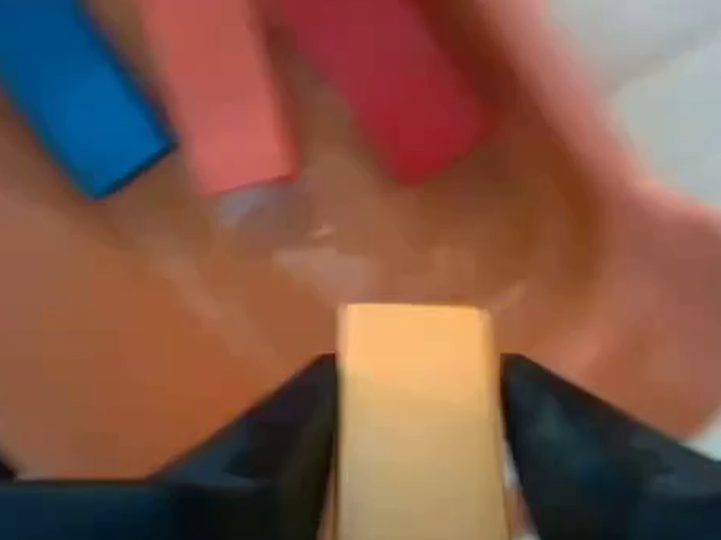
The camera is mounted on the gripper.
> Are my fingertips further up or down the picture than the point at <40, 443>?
In the picture, the fingertips appear further up.
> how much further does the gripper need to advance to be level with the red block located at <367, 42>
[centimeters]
Something like 7 centimeters.
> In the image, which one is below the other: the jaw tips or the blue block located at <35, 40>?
In the image, the jaw tips are below the blue block located at <35, 40>.
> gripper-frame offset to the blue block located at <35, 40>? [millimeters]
Go 112 millimeters to the left, 74 millimeters up and 71 millimeters forward.
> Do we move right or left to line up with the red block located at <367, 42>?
Left for the red block located at <367, 42>.
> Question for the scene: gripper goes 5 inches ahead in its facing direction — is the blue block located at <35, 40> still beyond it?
No
